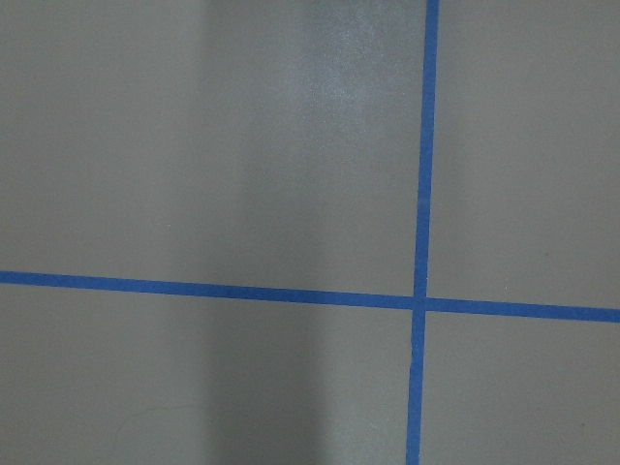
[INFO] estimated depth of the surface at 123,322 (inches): 14
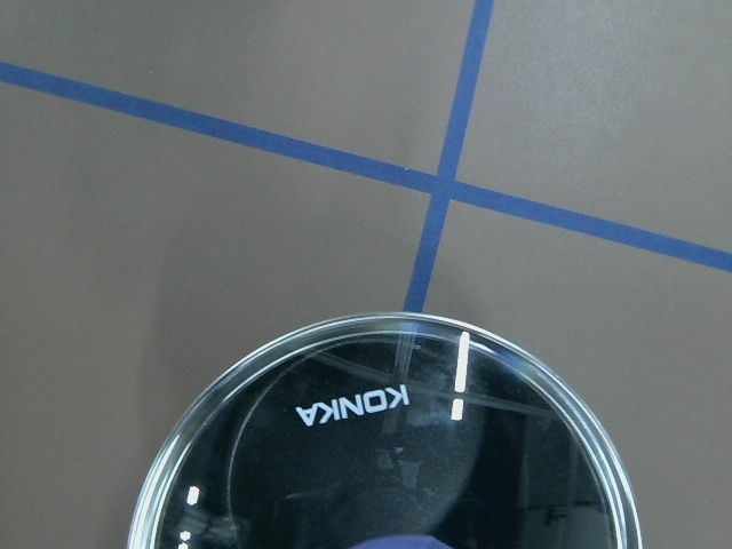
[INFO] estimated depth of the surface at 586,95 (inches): 11
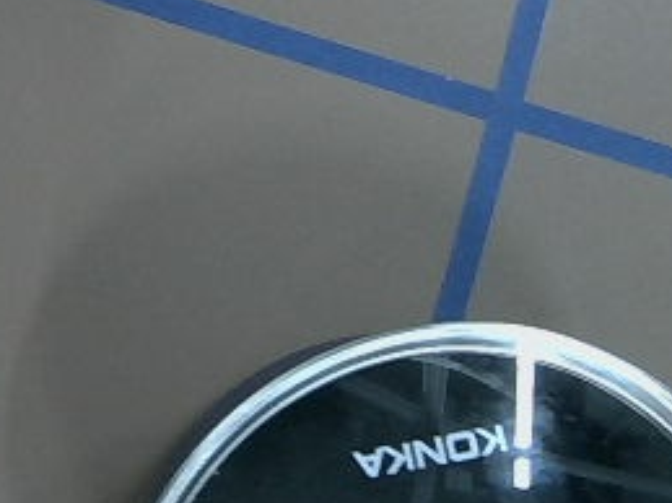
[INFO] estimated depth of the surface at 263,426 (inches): 12
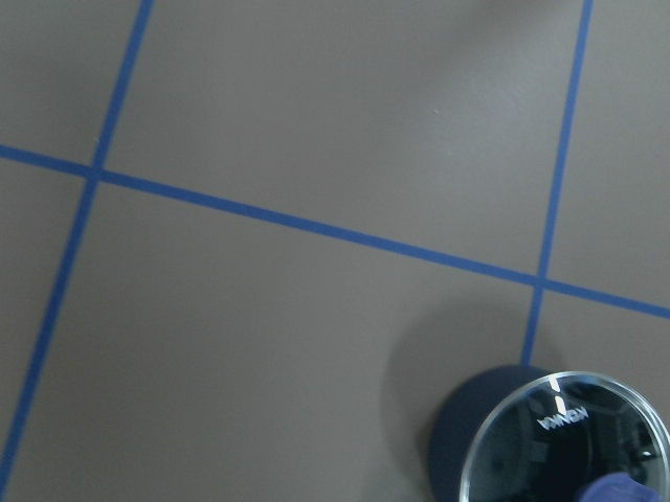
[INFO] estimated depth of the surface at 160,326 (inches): 16
